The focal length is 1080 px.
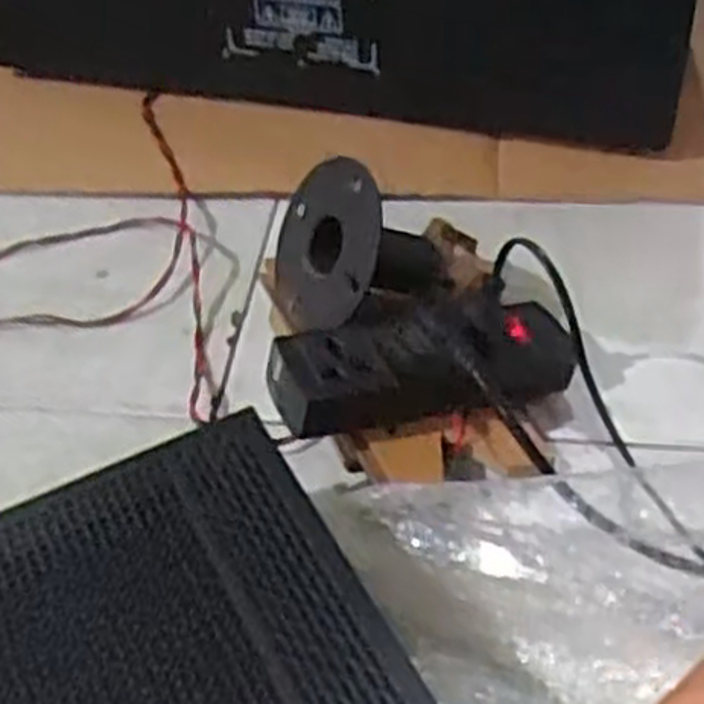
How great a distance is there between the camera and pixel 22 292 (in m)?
0.71

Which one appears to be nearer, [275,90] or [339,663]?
[339,663]

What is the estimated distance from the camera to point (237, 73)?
0.82 meters

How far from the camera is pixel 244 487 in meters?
0.51

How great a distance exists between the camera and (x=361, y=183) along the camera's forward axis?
1.910ft

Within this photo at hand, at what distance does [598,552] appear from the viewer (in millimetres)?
540

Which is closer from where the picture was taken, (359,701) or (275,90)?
(359,701)

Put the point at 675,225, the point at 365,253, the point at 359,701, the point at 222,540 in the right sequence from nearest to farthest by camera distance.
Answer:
1. the point at 359,701
2. the point at 222,540
3. the point at 365,253
4. the point at 675,225

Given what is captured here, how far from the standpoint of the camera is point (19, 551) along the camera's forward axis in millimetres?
496

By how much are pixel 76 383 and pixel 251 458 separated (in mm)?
186

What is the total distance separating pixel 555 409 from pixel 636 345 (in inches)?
2.83

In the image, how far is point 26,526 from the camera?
1.655ft

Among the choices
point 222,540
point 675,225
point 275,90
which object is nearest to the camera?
point 222,540

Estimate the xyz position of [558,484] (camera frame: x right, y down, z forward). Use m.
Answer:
(0.102, 0.064, 0.537)

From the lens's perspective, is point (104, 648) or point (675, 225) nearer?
point (104, 648)

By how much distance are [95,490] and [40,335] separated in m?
0.21

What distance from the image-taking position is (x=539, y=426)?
2.071 ft

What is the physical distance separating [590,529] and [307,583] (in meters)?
0.15

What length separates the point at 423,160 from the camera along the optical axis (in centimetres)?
84.4

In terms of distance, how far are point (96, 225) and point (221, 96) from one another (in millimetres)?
159

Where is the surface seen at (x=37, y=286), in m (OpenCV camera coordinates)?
(-0.204, -0.043, 0.711)

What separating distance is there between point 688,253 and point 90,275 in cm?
39.7

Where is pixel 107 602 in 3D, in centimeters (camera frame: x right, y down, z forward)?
(-10.4, 10.6, 48.1)
